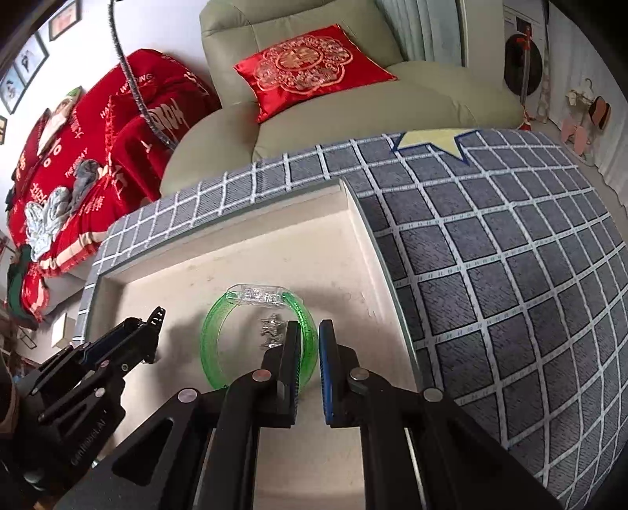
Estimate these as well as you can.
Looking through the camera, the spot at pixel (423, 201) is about 7.1 inches away.
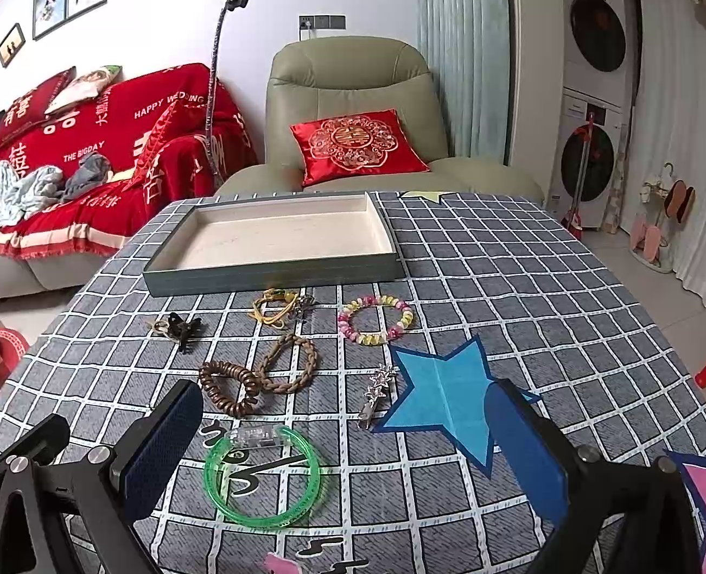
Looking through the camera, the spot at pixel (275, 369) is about 10.5 inches away.
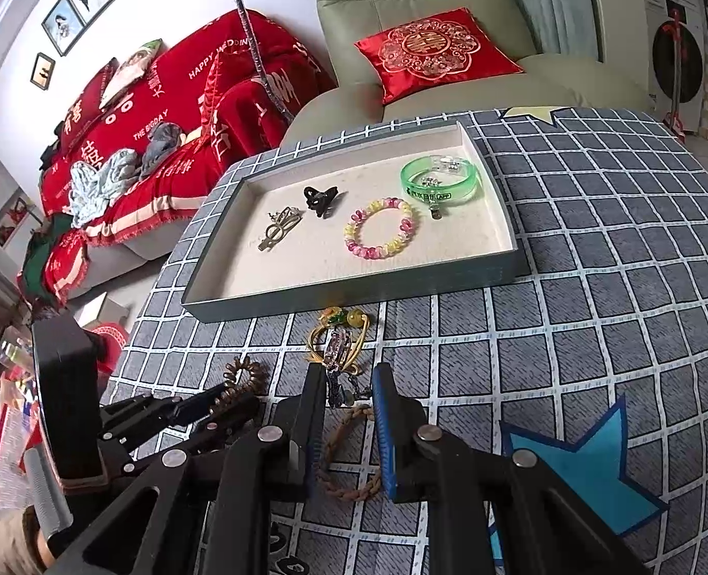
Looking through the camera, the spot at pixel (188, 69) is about 45.0 inches away.
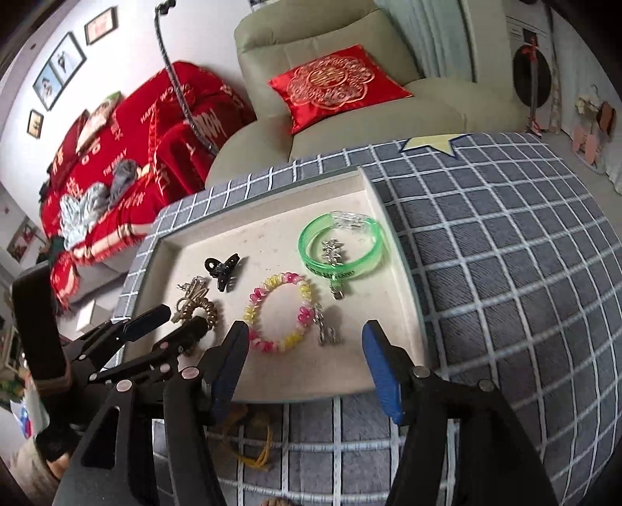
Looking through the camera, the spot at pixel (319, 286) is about 8.0 inches away.
